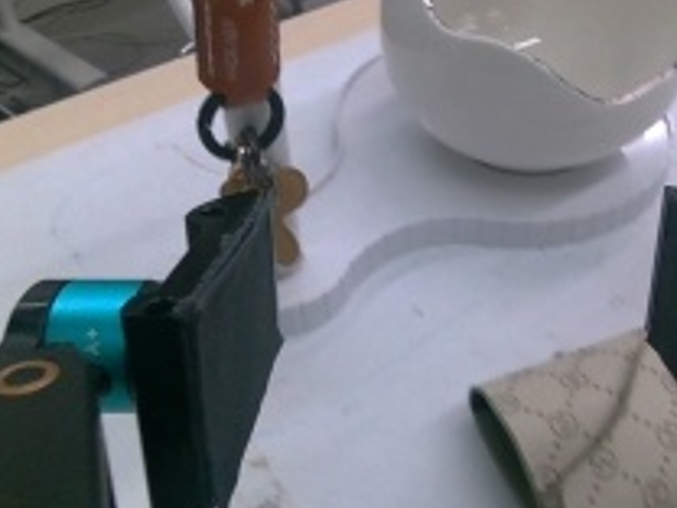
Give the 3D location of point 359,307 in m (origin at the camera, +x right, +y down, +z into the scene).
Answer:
(0.009, 0.021, 0.285)

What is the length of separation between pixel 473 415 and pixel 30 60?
158.1 cm

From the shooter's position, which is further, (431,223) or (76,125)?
(76,125)

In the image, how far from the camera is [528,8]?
340 mm

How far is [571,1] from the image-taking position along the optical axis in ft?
1.089

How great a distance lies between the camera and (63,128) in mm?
401

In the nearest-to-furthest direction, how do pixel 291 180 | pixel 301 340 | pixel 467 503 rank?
pixel 467 503 → pixel 291 180 → pixel 301 340

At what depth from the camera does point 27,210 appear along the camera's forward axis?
338 millimetres

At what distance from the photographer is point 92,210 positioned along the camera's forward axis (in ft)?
1.103

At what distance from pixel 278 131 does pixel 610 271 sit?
0.156 m

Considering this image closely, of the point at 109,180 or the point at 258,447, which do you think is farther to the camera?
the point at 109,180

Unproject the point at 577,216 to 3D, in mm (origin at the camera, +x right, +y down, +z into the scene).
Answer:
(104, -16, 298)

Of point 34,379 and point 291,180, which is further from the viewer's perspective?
point 291,180

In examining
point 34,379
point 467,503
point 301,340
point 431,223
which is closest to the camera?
point 34,379

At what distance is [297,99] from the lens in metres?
0.378

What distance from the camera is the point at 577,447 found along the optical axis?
205 millimetres

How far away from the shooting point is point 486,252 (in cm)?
30.3

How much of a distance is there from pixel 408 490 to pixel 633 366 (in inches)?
3.25

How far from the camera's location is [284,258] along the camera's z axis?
0.270m

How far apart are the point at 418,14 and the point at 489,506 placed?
0.179m

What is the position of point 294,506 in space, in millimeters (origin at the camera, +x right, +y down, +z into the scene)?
(-13, 80, 228)

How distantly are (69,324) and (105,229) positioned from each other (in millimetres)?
254

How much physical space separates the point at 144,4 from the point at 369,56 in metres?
1.632
